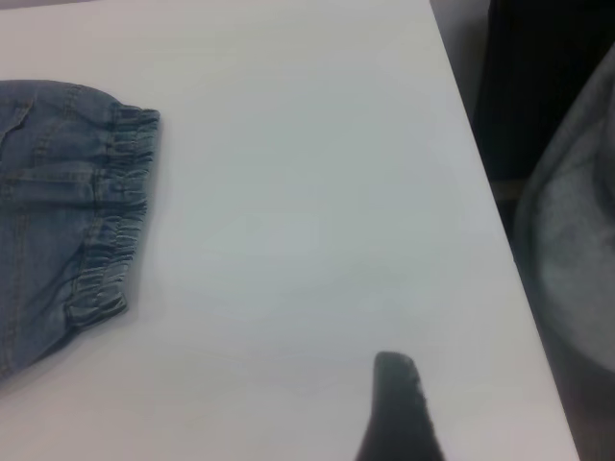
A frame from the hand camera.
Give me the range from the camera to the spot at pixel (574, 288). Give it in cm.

50.5 centimetres

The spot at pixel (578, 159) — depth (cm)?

53.8 centimetres

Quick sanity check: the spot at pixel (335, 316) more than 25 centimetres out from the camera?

yes

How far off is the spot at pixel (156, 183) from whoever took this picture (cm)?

52.0 centimetres

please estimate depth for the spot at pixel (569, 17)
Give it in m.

0.704 metres

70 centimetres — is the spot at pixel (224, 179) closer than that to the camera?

yes

